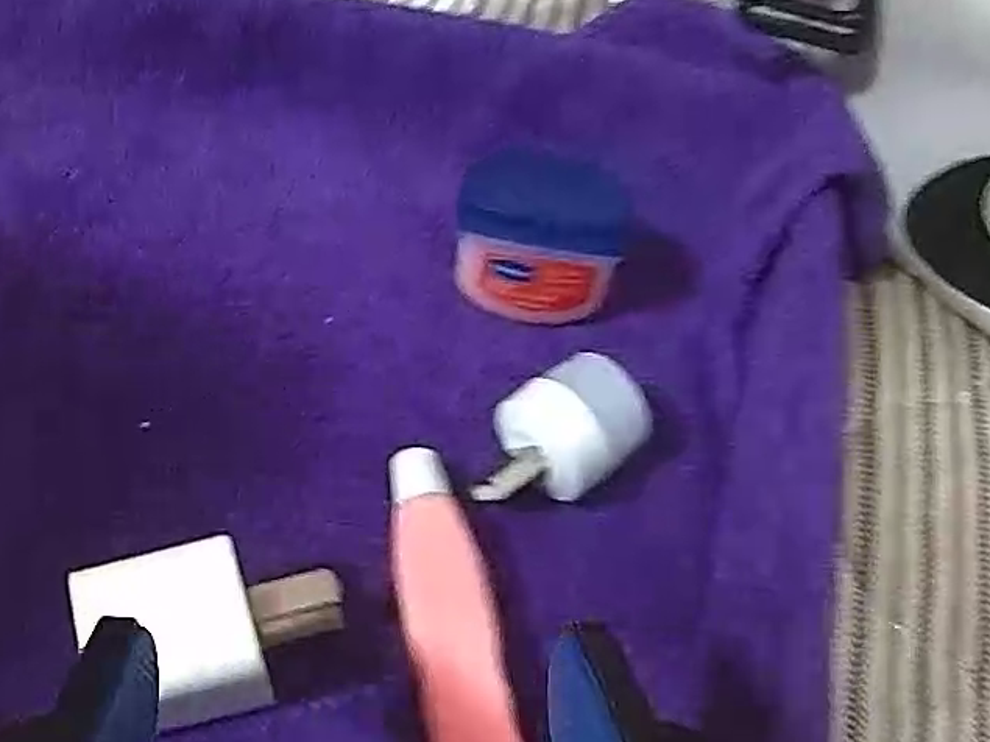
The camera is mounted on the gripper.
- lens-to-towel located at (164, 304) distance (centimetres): 22.1
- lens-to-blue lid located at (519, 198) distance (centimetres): 19.3
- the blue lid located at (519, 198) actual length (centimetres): 3.5
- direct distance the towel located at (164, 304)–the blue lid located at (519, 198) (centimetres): 8.5
